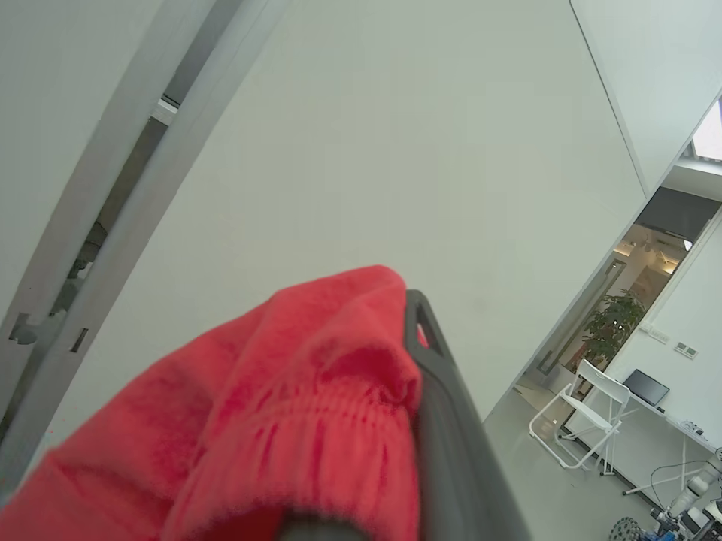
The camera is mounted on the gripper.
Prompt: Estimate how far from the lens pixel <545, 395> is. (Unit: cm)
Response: 326.5cm

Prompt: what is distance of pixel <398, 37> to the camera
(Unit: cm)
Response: 45.5cm

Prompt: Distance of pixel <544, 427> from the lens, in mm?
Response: 2591mm

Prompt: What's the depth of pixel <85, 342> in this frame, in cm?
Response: 45.6cm

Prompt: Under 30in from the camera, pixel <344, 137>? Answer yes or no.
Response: yes

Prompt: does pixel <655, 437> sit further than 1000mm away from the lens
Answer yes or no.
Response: yes

